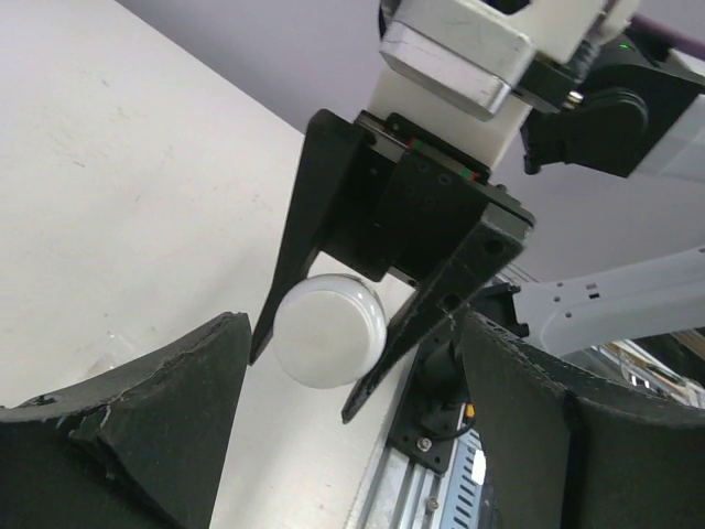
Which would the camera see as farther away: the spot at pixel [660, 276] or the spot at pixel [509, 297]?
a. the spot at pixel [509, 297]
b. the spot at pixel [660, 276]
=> a
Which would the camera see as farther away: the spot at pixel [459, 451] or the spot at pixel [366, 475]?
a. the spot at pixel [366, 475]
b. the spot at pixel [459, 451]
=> b
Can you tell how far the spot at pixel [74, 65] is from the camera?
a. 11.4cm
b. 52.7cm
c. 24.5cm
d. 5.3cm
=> b
